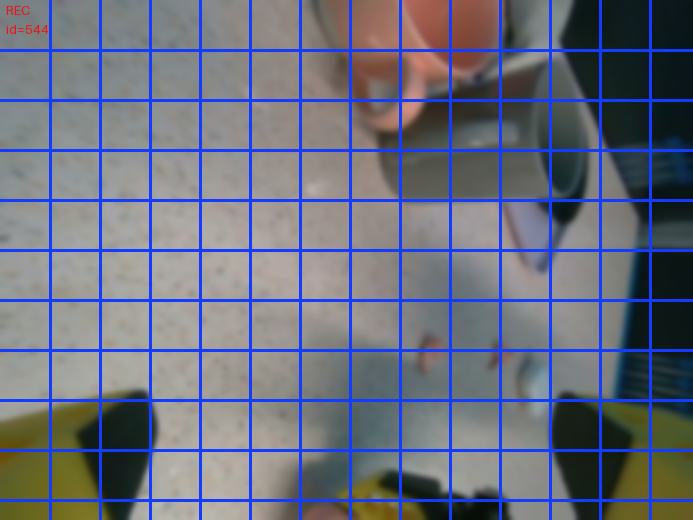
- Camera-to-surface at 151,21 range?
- About 19.6 centimeters
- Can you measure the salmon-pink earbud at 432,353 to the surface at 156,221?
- About 23.9 centimeters
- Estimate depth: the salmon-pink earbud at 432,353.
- About 34.8 centimeters
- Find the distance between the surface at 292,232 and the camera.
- About 25.5 centimeters
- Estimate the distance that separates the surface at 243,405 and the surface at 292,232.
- About 10.3 centimeters
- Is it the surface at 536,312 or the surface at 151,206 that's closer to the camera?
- The surface at 151,206
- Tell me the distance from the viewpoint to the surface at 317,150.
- About 26.7 centimeters
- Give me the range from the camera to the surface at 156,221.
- About 20.0 centimeters
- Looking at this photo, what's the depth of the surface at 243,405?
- About 23.6 centimeters
